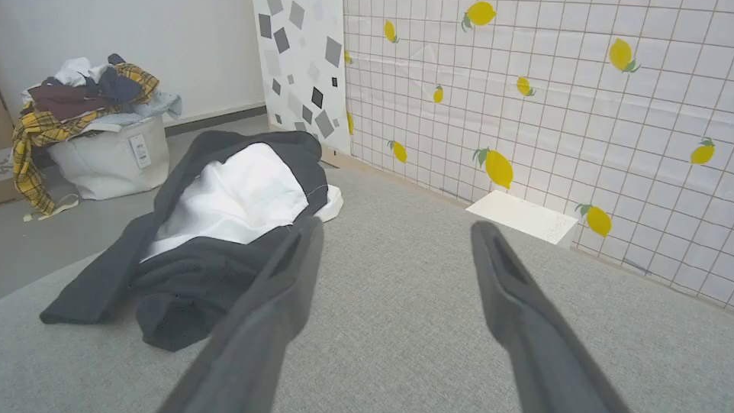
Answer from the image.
The camera is separated from the spot at [430, 219] by 0.458 m.
The depth of the spot at [337, 262] is 0.379 m.
Relative to the camera, the spot at [4, 56] sits at a depth of 1.394 m.
The depth of the spot at [384, 332] is 0.298 m.
In camera coordinates, the spot at [44, 317] has a depth of 0.333 m.
The range from the camera to the spot at [609, 284] is 0.347 m.
The depth of the spot at [302, 116] is 1.528 m.
